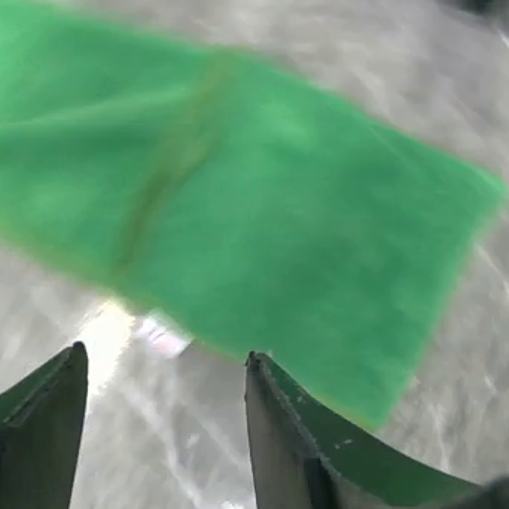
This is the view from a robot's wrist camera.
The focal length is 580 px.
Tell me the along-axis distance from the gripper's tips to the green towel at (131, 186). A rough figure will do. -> 16 cm
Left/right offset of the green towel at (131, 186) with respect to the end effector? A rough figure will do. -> left 3 cm
